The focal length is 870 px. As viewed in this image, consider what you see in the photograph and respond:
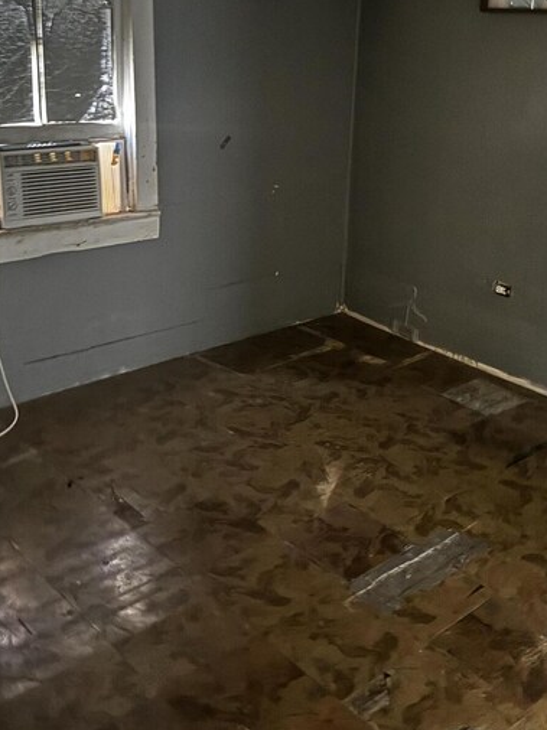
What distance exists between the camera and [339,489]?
2830mm

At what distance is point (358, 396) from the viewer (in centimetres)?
345

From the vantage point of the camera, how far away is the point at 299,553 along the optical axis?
99.6 inches

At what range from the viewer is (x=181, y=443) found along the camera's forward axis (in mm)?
3077

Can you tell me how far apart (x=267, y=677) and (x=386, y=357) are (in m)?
1.95

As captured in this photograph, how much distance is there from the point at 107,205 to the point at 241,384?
2.86ft

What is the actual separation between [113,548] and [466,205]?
2043 millimetres

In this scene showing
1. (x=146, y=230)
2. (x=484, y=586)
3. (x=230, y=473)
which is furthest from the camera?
(x=146, y=230)

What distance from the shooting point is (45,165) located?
3082mm

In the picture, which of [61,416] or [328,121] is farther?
[328,121]

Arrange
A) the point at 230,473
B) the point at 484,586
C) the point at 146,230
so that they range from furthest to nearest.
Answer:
the point at 146,230
the point at 230,473
the point at 484,586

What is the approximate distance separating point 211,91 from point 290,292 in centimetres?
103

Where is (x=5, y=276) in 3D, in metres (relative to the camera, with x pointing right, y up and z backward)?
(-0.94, 0.32, -3.14)

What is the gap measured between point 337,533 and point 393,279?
1.72m

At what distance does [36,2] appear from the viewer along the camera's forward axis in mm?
2922

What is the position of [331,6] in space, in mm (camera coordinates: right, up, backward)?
(251, 1581, -3714)

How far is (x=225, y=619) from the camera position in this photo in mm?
2283

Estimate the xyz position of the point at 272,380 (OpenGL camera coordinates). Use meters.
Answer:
(0.00, -0.06, -3.56)

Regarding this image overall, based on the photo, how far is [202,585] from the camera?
240 centimetres

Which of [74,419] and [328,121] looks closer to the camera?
[74,419]

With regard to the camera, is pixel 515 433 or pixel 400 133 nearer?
pixel 515 433

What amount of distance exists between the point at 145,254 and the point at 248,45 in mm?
959

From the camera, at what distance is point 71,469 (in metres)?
2.91
